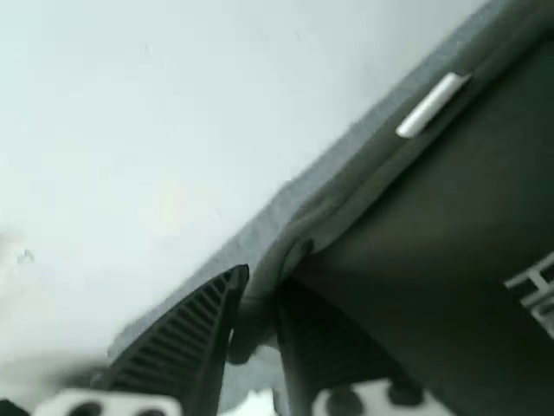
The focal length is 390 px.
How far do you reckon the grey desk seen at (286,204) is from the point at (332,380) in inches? about 15.1 inches
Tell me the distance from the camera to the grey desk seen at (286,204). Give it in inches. about 18.4 inches
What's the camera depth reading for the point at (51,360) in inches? about 24.2 inches
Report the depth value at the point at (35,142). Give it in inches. about 16.1 inches
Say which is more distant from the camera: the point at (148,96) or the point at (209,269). the point at (209,269)
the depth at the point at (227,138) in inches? about 17.4 inches
